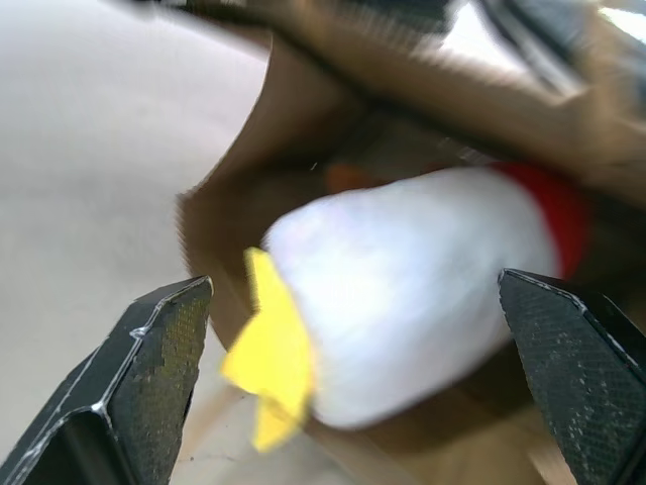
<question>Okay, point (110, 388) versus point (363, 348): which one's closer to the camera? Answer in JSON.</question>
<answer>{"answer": "point (110, 388)"}</answer>
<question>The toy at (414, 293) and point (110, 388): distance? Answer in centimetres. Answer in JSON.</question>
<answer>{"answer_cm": 6.7}</answer>
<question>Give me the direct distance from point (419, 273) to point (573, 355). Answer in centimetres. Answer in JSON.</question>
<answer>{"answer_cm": 3.7}</answer>
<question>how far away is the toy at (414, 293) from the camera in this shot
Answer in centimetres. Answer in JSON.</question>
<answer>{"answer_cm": 9.7}</answer>
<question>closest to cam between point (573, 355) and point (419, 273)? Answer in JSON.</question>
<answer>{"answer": "point (573, 355)"}</answer>
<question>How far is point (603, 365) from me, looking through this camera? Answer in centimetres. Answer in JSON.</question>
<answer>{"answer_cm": 6.3}</answer>
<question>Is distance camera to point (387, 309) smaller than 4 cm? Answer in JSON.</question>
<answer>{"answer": false}</answer>
